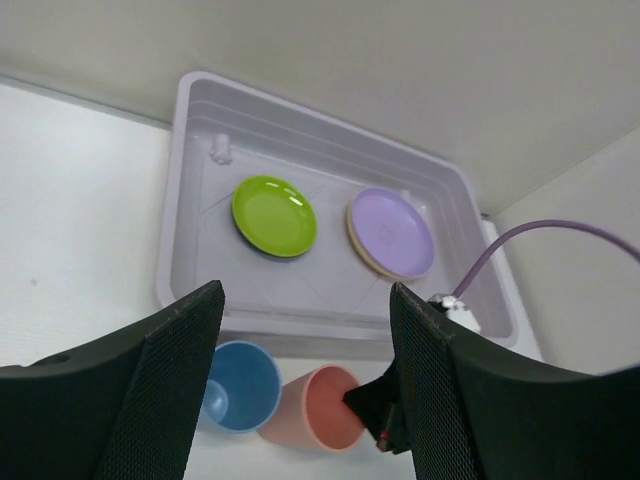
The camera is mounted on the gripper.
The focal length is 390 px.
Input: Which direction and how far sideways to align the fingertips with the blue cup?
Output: left 8.3cm
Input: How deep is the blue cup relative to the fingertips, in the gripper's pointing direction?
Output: roughly 7.2cm
